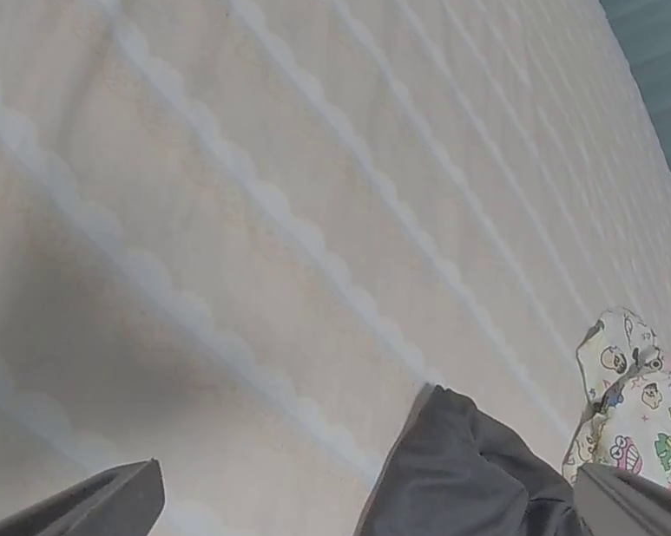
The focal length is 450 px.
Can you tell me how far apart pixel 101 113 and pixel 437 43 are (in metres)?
0.302

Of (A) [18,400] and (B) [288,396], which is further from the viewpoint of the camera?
(B) [288,396]

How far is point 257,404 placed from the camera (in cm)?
22.4

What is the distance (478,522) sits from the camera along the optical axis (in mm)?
293

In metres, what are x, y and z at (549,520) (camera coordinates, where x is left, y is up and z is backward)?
(-0.188, -0.228, -0.346)

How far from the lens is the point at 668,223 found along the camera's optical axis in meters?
0.997

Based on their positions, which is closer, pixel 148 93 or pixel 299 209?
pixel 148 93

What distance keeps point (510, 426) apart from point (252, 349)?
0.266 meters

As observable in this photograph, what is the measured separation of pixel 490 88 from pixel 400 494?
0.385 m

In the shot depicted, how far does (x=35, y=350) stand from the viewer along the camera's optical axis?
0.533ft

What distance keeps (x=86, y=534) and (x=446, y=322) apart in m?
0.293

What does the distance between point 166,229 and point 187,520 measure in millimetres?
137

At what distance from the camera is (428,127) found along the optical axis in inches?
13.67

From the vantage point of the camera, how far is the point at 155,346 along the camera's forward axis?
0.196 metres

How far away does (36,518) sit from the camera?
6.3 cm

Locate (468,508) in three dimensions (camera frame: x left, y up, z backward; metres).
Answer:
(-0.092, -0.172, -0.290)

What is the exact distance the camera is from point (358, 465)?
0.849 ft

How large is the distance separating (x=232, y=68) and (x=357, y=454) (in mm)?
236

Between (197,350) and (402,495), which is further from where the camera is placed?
(402,495)

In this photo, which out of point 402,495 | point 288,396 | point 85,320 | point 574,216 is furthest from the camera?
point 574,216

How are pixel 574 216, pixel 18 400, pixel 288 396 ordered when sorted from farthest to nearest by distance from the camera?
pixel 574 216 → pixel 288 396 → pixel 18 400

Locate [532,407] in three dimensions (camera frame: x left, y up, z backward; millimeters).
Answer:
(-189, -136, -403)

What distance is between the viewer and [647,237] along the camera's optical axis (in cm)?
80.2
